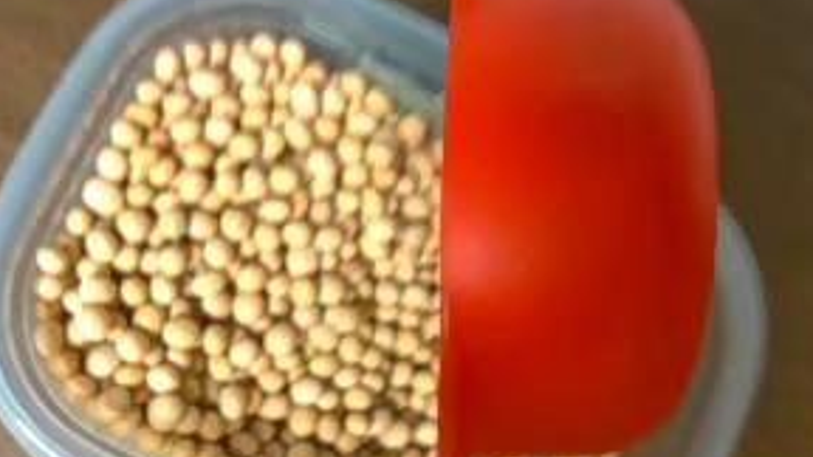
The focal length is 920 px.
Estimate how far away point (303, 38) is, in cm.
20.0
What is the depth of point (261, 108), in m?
0.20
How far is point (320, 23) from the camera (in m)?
0.20
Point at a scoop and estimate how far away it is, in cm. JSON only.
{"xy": [577, 229], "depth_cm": 9.3}
